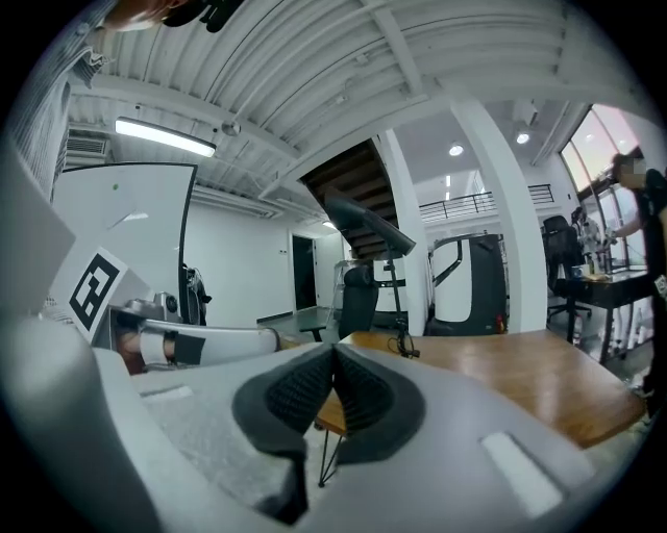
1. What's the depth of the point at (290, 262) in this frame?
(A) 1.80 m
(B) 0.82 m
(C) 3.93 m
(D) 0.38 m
(C) 3.93 m
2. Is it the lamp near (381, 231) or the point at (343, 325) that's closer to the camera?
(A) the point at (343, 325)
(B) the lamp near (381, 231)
(B) the lamp near (381, 231)
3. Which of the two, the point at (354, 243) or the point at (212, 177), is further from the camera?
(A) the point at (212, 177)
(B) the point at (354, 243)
(B) the point at (354, 243)
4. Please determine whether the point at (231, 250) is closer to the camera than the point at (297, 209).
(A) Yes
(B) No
(A) Yes
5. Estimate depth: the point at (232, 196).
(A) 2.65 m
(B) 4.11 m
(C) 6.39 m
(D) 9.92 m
(A) 2.65 m
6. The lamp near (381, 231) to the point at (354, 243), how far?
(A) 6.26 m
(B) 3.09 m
(B) 3.09 m
